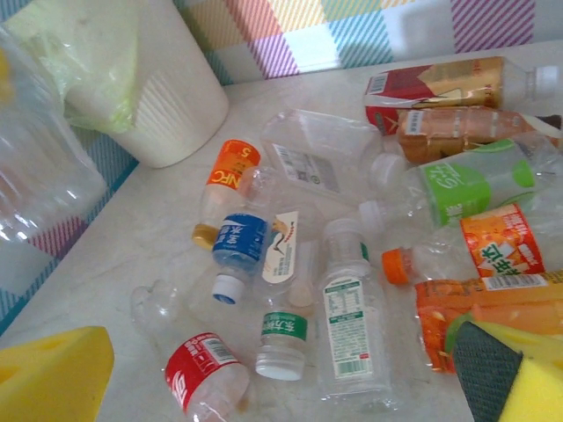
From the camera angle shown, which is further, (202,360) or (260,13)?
(260,13)

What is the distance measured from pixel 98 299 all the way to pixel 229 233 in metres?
0.277

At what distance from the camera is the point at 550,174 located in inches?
10.38

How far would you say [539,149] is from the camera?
27.3 centimetres

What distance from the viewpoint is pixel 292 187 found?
45.0 centimetres

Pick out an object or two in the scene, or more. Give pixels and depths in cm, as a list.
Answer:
- plastic bottles [352, 325]: 25.2 cm

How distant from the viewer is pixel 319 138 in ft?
1.181

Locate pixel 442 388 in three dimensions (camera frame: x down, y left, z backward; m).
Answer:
(0.131, -0.123, -0.255)

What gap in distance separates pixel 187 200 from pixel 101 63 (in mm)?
229

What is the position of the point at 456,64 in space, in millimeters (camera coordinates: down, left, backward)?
(-156, -189, -361)

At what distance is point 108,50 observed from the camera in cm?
47.4

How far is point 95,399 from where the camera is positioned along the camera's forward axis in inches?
3.41

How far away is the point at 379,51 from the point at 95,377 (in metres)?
0.569

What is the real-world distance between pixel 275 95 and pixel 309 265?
0.410 m

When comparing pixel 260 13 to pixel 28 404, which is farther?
pixel 260 13

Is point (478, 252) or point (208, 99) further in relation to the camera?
point (208, 99)

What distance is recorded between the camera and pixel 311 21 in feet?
1.786

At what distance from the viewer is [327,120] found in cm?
37.0
